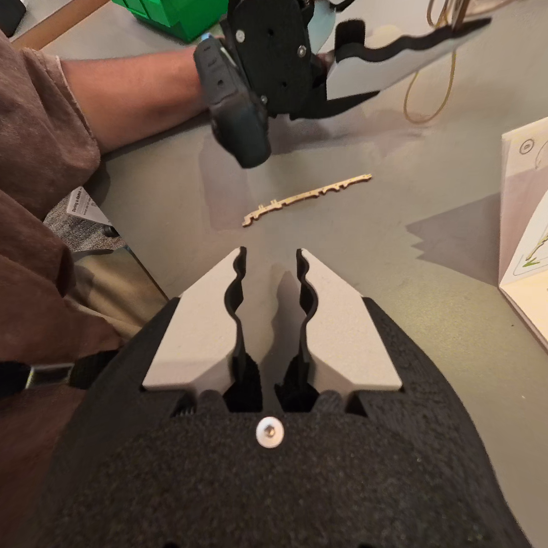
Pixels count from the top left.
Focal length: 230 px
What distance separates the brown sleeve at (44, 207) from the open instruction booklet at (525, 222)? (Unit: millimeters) About 368 millimeters
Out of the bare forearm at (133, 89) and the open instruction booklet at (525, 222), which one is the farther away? The bare forearm
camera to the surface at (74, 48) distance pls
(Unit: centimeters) About 43 centimeters
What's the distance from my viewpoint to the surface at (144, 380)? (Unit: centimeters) About 6 centimeters
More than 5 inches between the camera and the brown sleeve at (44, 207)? Yes
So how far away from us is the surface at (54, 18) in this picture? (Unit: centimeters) About 46 centimeters
